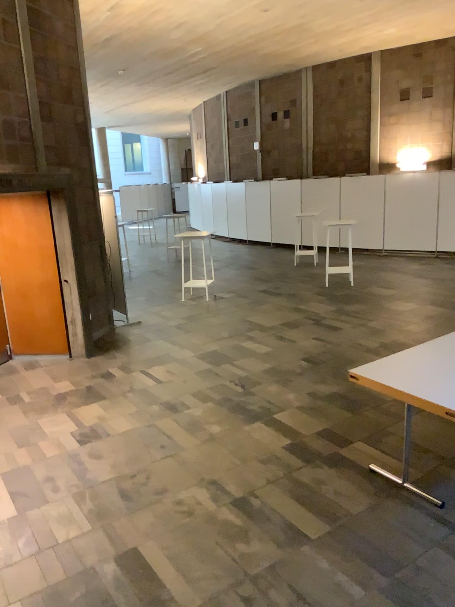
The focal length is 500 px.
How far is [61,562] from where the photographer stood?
2871 millimetres

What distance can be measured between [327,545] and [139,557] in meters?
1.08

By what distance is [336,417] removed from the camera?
14.3ft

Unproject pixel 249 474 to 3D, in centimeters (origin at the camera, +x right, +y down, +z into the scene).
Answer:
(16, 128, 361)

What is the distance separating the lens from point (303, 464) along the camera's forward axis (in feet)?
12.1

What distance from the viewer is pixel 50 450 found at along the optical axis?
13.3ft

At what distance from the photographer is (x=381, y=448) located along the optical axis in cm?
383

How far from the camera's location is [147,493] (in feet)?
11.3

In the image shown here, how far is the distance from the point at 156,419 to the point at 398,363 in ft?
7.10

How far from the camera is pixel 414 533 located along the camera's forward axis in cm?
294

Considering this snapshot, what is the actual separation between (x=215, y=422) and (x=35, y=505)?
160cm

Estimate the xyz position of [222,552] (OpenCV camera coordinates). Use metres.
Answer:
(-0.02, 1.47, 2.89)

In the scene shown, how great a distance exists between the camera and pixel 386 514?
312 cm

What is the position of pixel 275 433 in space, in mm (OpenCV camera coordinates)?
(400, 1132, 4145)

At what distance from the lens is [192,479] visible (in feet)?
11.8
